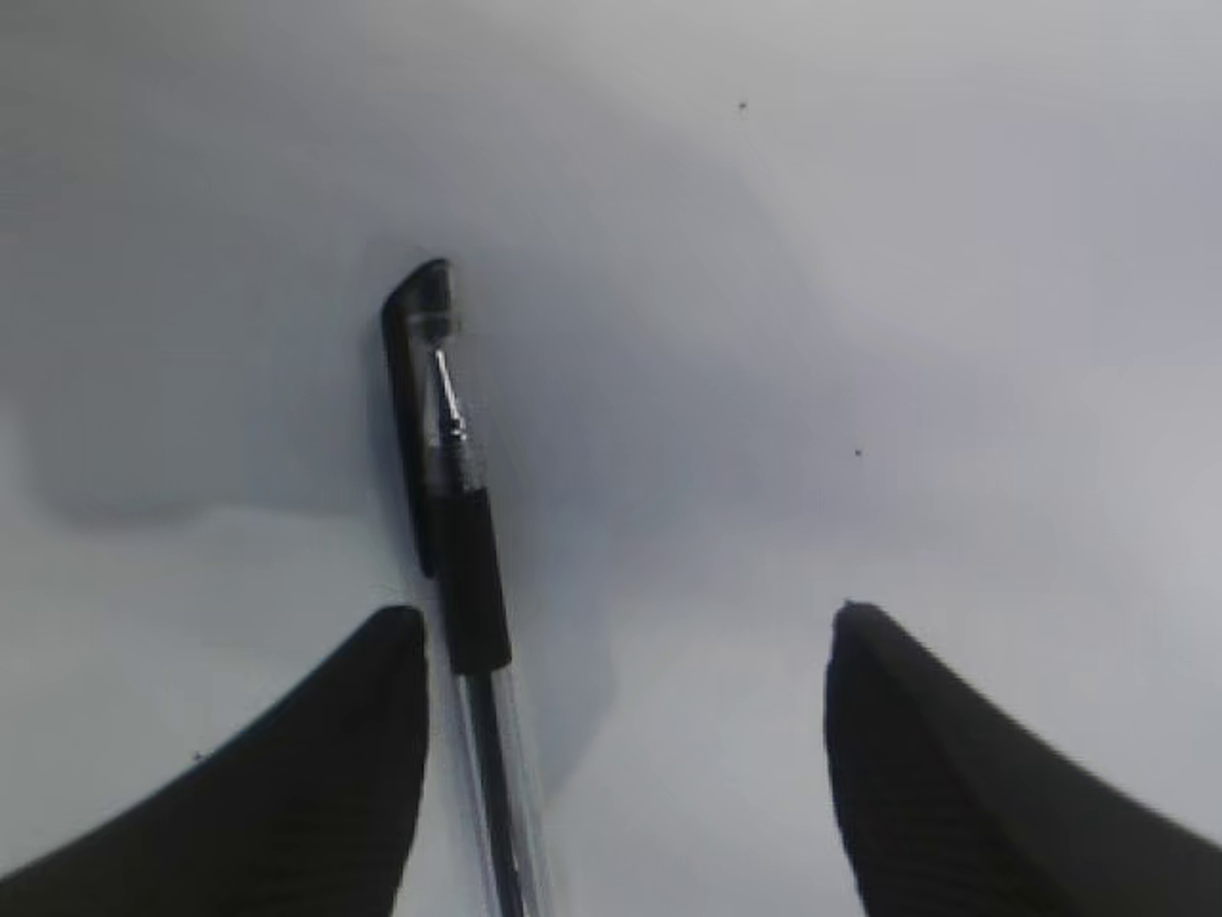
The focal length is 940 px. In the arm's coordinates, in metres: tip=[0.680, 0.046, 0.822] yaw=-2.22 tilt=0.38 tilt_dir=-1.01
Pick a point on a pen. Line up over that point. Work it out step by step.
Pen: pixel (461, 554)
Where the gripper would land: (590, 605)
Gap right in the image ≈ -0.021 m
Gap up in the image ≈ 0.010 m
Image right, in the arm's axes = (cos(yaw), sin(yaw)) = (cos(-2.22), sin(-2.22)) = (-0.605, -0.797)
Image up, in the arm's axes = (-sin(yaw), cos(yaw)) = (0.797, -0.605)
Move = gap right * image right + gap up * image up = -0.021 * (-0.605, -0.797) + 0.010 * (0.797, -0.605) = (0.021, 0.011) m
Target = tip + move = (0.680, 0.046) + (0.021, 0.011) = (0.701, 0.057) m
Length of the move = sqrt(0.021^2 + 0.011^2) = 0.024 m
Lined up to begin with (within 0.02 m)? 0.024 >= 0.02, so no
